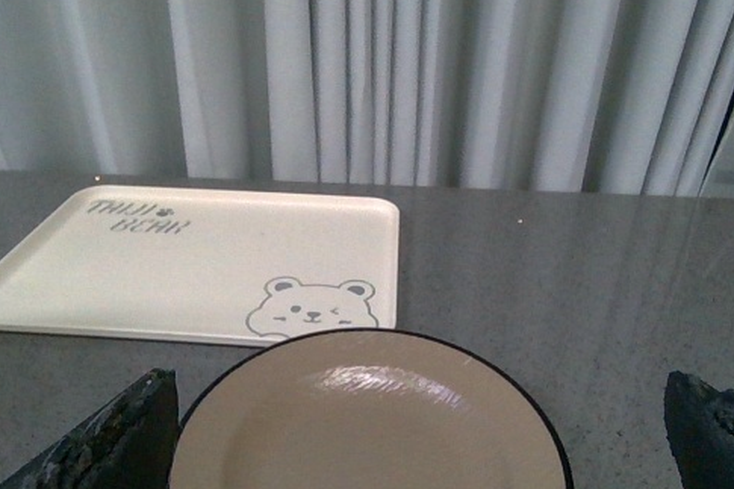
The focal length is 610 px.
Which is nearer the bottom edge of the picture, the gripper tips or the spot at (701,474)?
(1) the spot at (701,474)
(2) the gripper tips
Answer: 1
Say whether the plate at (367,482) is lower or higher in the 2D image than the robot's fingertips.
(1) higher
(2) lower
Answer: 2
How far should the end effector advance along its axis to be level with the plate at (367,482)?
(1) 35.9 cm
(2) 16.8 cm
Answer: 2
